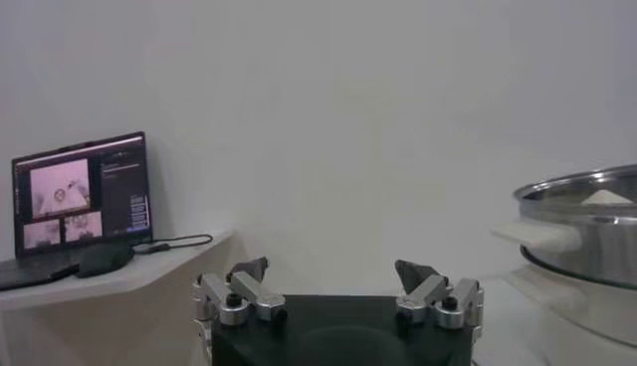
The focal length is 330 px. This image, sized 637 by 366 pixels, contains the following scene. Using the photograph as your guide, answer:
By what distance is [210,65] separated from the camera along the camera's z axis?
78.6cm

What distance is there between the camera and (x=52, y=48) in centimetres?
84.4

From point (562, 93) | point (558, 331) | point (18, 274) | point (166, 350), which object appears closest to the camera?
point (558, 331)

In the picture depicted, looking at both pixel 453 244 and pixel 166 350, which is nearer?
pixel 453 244

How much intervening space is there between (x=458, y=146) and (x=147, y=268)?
634 millimetres

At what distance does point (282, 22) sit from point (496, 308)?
0.735 m

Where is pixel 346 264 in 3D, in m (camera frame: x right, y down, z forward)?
(0.064, 0.172, 0.749)

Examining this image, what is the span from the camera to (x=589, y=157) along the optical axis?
0.657 m

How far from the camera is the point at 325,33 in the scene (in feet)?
2.447

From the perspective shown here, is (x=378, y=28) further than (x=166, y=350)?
No

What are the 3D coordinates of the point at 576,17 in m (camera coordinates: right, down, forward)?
(0.528, -0.350, 0.666)

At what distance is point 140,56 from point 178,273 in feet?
1.790

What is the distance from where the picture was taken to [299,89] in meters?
0.757

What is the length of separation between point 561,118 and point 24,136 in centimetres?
129.8

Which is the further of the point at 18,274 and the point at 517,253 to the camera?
the point at 517,253

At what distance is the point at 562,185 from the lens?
0.450m

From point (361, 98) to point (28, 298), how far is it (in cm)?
67.1

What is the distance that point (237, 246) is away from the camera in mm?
785

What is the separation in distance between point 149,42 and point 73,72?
0.740 feet

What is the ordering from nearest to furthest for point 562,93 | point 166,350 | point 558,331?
point 558,331, point 562,93, point 166,350

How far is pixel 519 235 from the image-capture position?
0.336 m

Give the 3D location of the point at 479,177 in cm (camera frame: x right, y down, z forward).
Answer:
(34.6, -2.3, 70.5)

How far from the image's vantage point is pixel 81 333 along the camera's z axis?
0.838 meters
